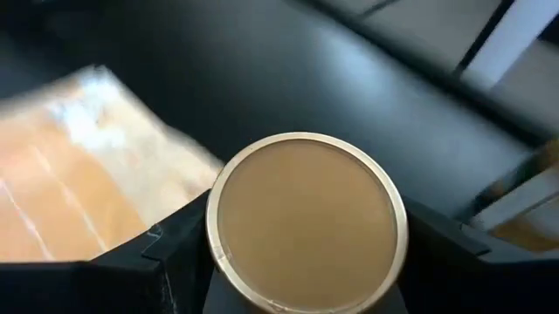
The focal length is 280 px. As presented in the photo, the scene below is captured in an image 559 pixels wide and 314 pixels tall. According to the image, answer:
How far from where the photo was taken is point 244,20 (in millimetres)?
395

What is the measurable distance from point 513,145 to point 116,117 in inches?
15.73

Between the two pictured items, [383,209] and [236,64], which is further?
[236,64]

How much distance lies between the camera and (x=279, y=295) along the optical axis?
76 millimetres

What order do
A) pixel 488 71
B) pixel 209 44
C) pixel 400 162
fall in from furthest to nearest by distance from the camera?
pixel 488 71, pixel 209 44, pixel 400 162

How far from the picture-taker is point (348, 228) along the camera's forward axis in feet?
0.278

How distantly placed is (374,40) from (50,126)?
0.383m

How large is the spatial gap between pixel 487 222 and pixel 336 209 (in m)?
0.197

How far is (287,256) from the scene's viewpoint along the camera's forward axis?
8.1 cm

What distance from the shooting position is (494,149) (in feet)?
0.935

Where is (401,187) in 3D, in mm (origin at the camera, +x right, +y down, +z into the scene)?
(110, 29, 254)

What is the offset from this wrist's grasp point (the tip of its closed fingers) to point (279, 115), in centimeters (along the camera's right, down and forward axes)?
(-0.9, -5.9, 18.6)

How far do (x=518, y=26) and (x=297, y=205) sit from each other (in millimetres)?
1312

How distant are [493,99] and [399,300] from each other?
250 mm

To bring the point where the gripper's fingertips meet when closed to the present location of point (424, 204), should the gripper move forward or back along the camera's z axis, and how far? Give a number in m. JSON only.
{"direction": "forward", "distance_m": 0.137}

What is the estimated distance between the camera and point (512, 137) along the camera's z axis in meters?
0.296

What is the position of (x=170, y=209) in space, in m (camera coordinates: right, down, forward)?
(-0.073, 0.037, 0.194)

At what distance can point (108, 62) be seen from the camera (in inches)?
13.02

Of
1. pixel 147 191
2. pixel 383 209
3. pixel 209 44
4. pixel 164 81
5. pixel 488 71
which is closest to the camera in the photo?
pixel 383 209

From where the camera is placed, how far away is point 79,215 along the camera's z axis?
202mm

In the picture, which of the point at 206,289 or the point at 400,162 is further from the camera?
the point at 400,162

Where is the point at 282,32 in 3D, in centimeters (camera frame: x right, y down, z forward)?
(0.6, -16.5, 38.3)

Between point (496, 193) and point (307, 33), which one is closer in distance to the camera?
point (496, 193)

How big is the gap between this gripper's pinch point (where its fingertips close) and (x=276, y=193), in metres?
0.024

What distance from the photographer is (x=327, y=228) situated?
0.085m

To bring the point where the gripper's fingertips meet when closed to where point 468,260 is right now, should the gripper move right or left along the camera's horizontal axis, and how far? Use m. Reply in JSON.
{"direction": "right", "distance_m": 0.031}

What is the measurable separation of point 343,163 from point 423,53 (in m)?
0.328
